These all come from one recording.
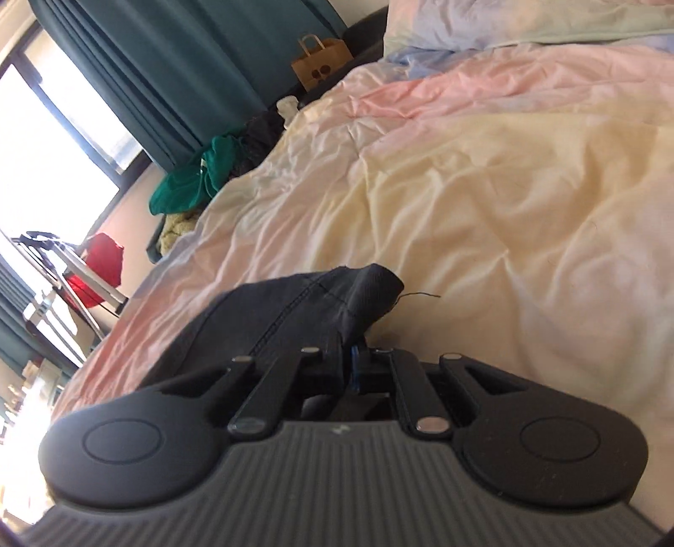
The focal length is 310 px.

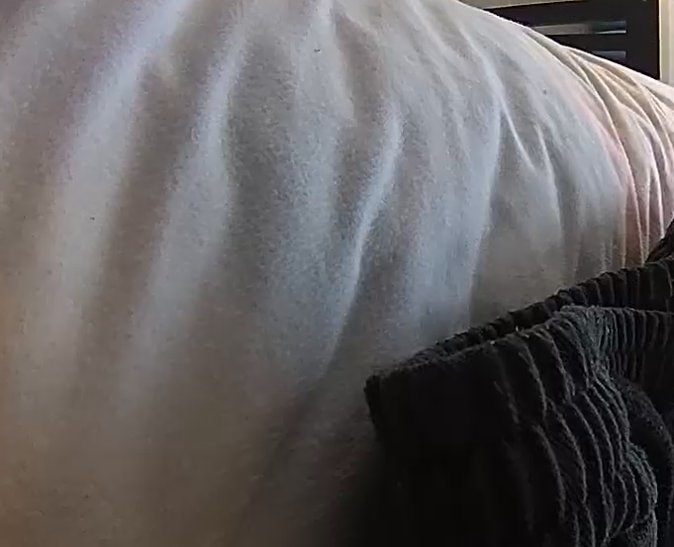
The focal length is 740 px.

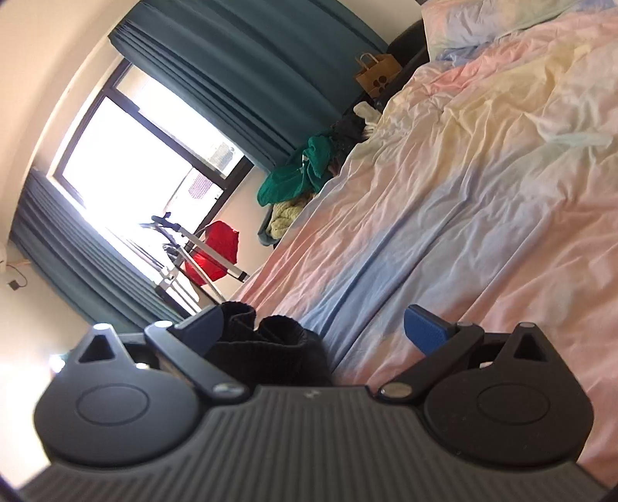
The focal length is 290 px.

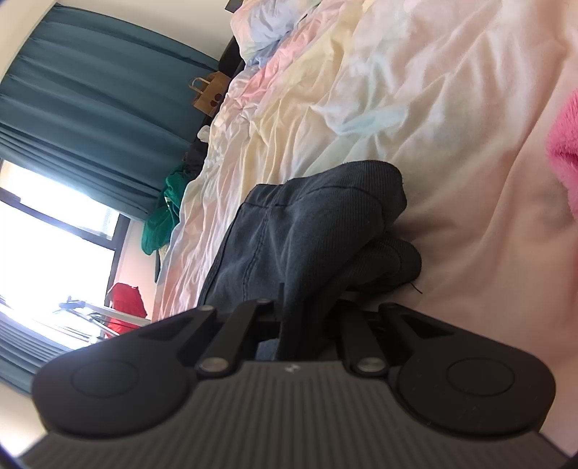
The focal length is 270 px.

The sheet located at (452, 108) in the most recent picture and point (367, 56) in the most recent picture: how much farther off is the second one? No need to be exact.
Around 10 cm deeper.
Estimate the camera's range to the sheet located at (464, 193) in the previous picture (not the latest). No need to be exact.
Looks like 36 cm.
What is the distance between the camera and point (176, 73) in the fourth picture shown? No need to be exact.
Roughly 162 cm from the viewpoint.
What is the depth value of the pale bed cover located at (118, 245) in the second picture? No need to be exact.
It's roughly 12 cm from the lens.
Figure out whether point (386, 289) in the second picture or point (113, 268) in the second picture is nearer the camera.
Point (113, 268) in the second picture is closest.
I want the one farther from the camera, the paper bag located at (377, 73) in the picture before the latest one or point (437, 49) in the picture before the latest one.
The paper bag located at (377, 73) in the picture before the latest one, I'd say.
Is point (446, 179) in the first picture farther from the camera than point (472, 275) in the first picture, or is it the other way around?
Point (446, 179) in the first picture is farther.
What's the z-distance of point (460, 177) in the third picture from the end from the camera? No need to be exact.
About 21 cm from the camera.
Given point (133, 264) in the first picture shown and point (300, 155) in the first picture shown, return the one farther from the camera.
The more distant is point (133, 264) in the first picture shown.
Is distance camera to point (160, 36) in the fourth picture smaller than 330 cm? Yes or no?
yes
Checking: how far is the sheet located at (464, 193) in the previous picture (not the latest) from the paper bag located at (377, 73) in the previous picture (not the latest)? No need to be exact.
Around 151 cm.
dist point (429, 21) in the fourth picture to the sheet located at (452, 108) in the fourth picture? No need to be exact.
~11 cm
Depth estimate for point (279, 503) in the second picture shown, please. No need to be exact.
The depth is 14 cm.
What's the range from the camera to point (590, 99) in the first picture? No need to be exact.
About 20 cm.
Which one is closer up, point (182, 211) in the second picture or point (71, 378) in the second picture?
Closer: point (71, 378) in the second picture
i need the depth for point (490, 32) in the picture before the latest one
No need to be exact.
It's roughly 53 cm from the lens.
